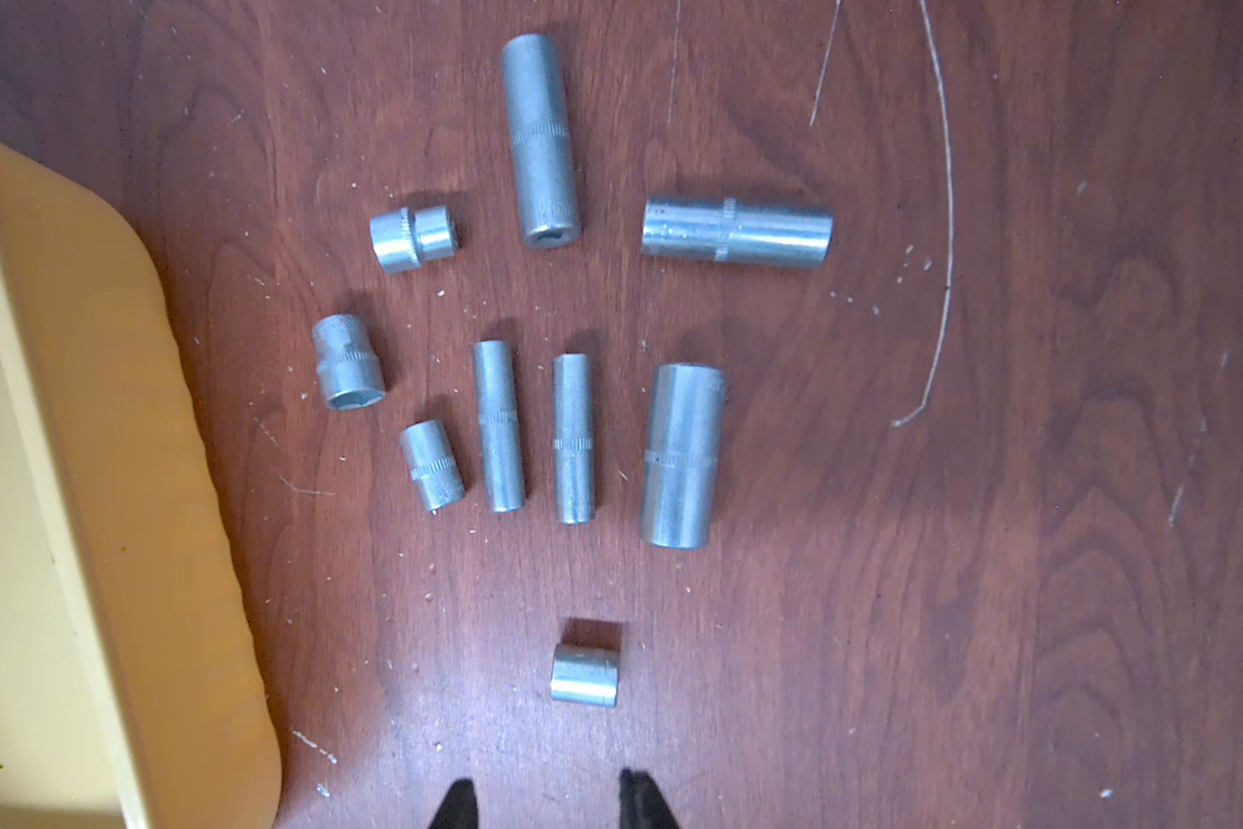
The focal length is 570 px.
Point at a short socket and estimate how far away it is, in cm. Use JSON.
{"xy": [349, 366], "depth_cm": 16.6}
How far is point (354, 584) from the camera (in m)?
0.189
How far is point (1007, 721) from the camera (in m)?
0.161
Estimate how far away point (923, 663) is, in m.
0.163
